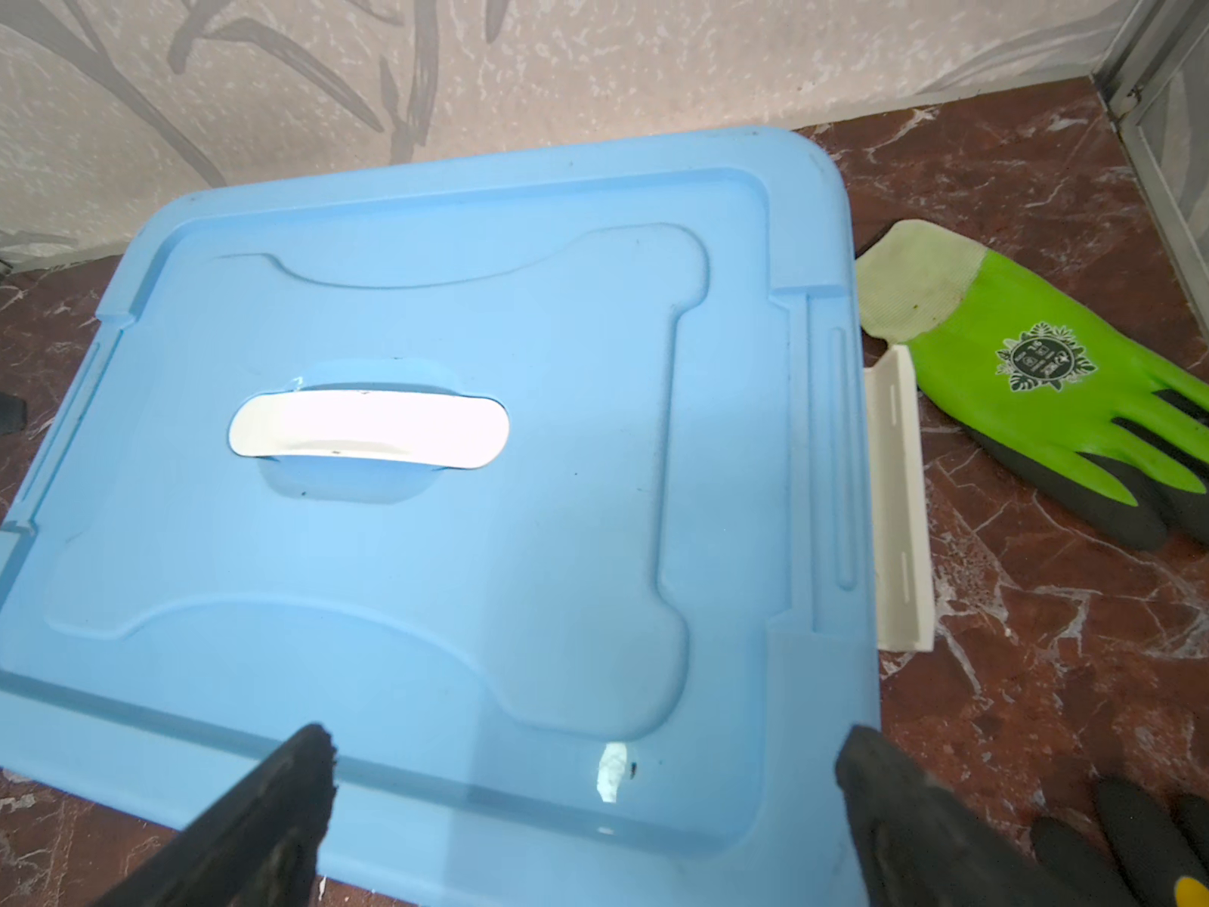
breadth of the white handle at 440,429 (mm) = 24
the blue lid at 616,587 z distance from camera (mm) = 145
larger camera distance the white handle at 440,429 or the green glove at 1140,448 = green glove
